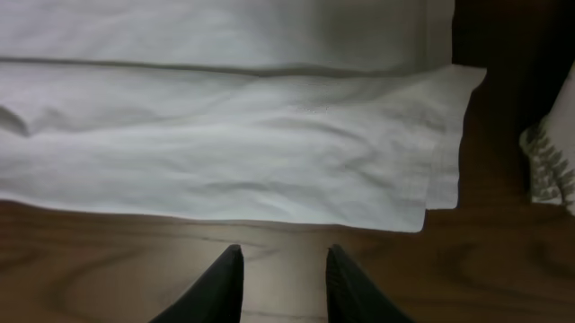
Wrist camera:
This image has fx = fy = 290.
The gap between the jaw tips and the fern-print cloth at (548,139) is about twenty-one centimetres.
